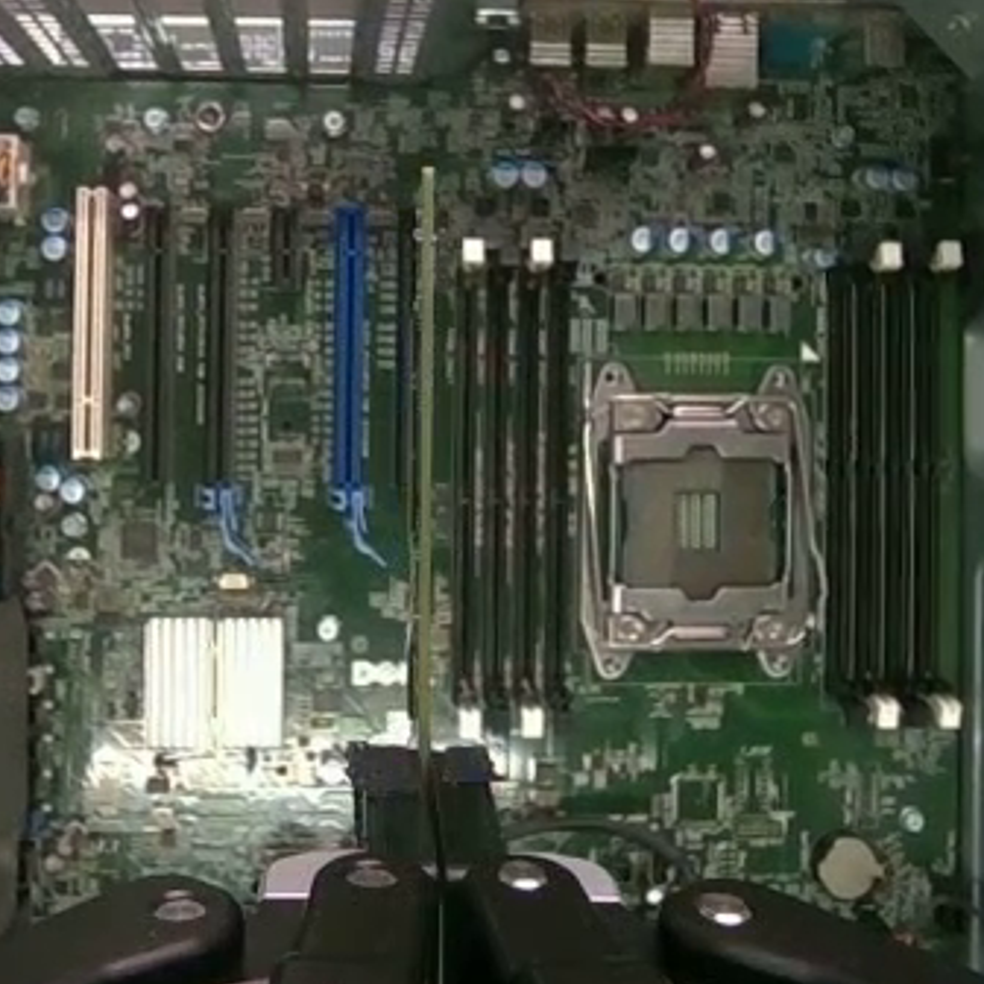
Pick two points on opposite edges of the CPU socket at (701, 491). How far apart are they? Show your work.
True size ≈ 8.2 cm
Edge pixels: (701, 396), (701, 648)
Apparent size = 648 - 396 = 252 px
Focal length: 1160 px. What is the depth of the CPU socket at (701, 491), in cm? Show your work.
Distance from the camera = focal length · true size / apparent size = 1160 · 8.2 / 252 = 37.7 cm
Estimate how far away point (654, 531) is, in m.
0.378
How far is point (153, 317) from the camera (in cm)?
36.9
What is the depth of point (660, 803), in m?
0.378
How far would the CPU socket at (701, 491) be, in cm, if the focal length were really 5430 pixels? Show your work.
Distance from the camera = focal length · true size / apparent size = 5430 · 8.2 / 252 = 176.7 cm
